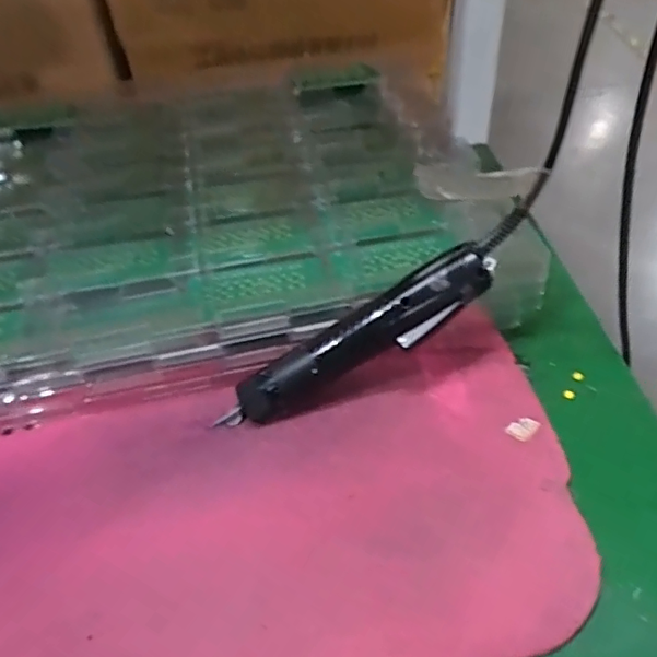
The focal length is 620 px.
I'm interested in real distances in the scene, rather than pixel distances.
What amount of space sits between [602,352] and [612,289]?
5.987 ft

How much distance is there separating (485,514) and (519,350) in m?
0.151

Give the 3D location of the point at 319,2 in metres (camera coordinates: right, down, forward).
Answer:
(-0.013, -0.509, 0.976)

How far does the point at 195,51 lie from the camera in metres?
0.985

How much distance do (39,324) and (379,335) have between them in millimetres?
266

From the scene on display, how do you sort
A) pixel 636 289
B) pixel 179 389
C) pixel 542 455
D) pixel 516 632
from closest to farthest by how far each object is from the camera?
1. pixel 516 632
2. pixel 542 455
3. pixel 179 389
4. pixel 636 289

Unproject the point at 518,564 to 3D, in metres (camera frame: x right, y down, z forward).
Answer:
(0.115, 0.143, 0.364)

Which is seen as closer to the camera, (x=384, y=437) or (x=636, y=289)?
(x=384, y=437)

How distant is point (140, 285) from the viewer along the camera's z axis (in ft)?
1.683

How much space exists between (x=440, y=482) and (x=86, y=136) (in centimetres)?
56.0

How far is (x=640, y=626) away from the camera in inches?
13.37

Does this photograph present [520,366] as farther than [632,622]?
Yes

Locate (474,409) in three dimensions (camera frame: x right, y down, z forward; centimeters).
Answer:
(10.6, 5.9, 44.1)

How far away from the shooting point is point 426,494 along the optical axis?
1.315ft

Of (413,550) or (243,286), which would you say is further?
(243,286)

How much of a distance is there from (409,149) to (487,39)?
0.435 ft

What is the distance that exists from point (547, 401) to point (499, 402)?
3.8 centimetres

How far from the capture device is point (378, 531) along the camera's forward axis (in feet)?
1.263

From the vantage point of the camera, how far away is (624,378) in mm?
457

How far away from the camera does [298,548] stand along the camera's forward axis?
0.380 meters

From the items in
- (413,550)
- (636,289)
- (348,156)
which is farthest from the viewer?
(636,289)

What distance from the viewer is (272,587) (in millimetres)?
366

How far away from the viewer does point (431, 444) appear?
1.393 ft
